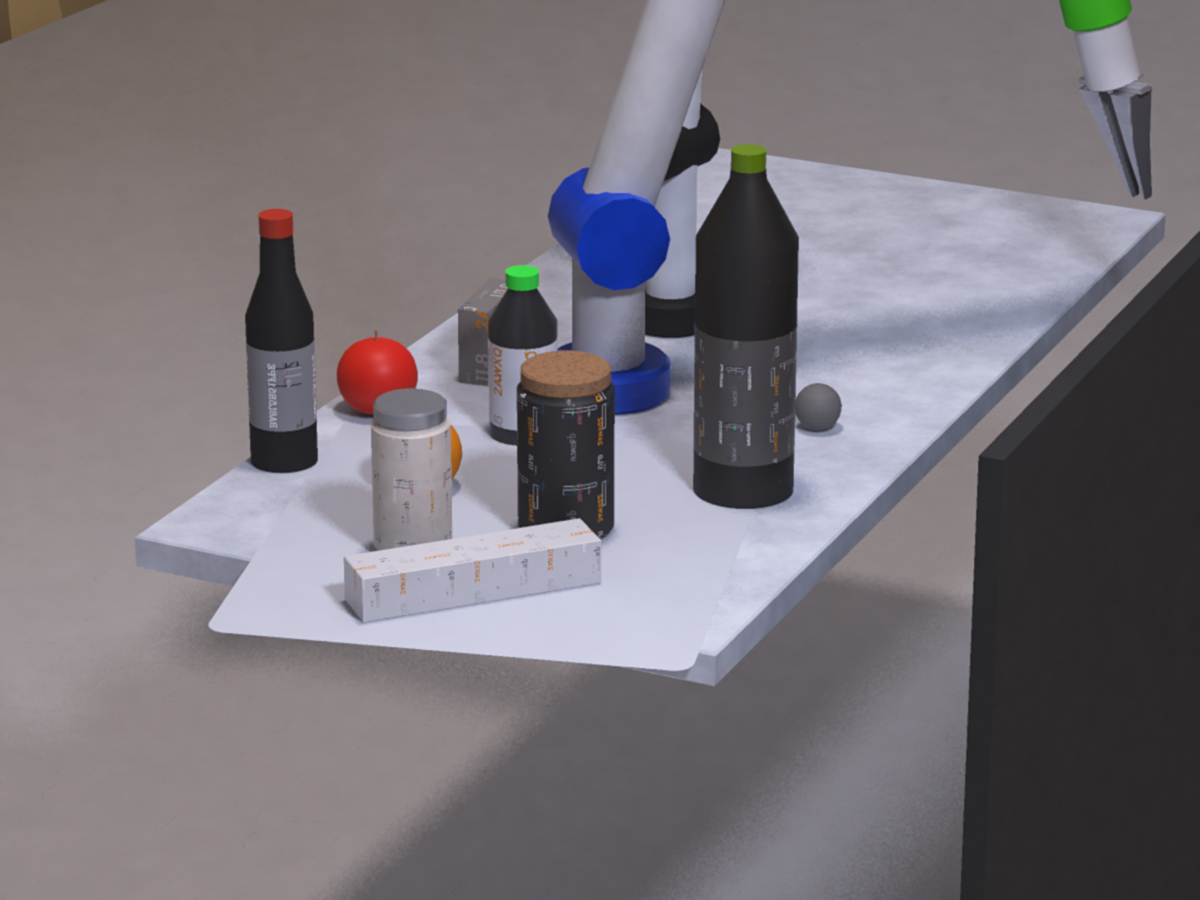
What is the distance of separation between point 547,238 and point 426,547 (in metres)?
2.68

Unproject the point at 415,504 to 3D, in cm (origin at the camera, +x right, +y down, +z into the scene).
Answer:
(-15.3, 4.5, 314.3)

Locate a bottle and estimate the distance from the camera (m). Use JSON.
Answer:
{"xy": [745, 342], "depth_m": 3.212}

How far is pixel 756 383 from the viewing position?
127.03 inches

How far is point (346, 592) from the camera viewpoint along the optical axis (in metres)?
3.09

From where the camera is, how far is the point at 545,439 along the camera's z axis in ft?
10.36

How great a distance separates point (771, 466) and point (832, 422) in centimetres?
17.6

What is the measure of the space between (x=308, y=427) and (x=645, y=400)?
1.073ft

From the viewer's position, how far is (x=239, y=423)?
16.628ft

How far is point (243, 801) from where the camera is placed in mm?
4082

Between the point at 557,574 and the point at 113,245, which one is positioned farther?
the point at 113,245

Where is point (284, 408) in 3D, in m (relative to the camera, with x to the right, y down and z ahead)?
(-0.276, -0.036, 3.320)

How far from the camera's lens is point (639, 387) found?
136.33 inches

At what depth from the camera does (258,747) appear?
4.20 metres

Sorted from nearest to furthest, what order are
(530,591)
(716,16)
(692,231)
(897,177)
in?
(530,591) < (716,16) < (692,231) < (897,177)

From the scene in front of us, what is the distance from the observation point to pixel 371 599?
3055mm

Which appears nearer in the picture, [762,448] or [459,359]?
[762,448]

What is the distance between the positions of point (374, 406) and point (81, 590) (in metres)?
1.52
